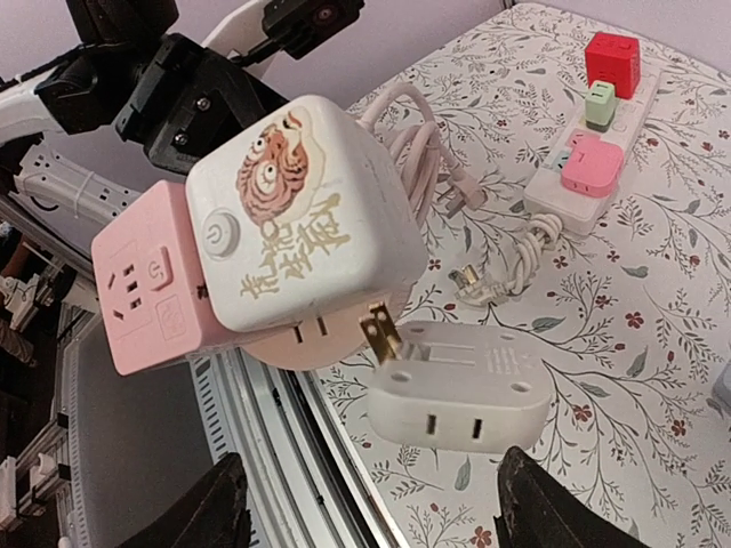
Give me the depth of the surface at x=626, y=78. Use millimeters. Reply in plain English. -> The range from the camera to the surface at x=626, y=78 is 346 mm.
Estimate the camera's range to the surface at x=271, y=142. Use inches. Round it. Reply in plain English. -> The camera is separated from the surface at x=271, y=142 by 4 in.
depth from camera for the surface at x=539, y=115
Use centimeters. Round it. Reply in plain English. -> Along the camera's viewing axis, the surface at x=539, y=115 is 45 cm out.
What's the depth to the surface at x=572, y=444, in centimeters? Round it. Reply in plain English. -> In camera coordinates, the surface at x=572, y=444 has a depth of 27 cm.
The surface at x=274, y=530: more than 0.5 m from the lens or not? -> no
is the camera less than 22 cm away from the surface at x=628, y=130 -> no
